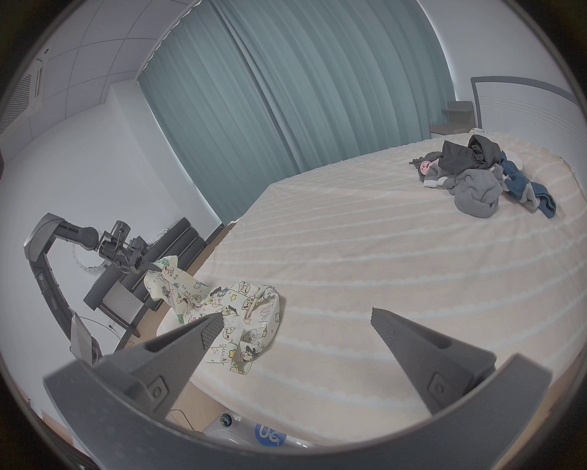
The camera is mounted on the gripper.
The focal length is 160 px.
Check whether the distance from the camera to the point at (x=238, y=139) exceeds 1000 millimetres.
Yes
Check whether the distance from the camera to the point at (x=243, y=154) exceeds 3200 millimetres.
No
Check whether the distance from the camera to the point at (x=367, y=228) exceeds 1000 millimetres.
No
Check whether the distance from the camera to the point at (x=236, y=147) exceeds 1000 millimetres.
Yes
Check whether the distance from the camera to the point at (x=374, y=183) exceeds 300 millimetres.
Yes
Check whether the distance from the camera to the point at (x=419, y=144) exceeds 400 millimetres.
Yes
